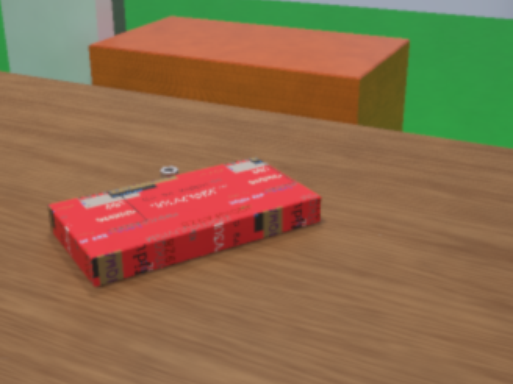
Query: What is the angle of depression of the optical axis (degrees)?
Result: 25
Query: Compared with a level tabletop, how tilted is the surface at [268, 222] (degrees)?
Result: 90
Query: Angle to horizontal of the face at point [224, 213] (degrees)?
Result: 1
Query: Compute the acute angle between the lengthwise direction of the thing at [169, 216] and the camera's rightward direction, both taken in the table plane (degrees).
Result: 32
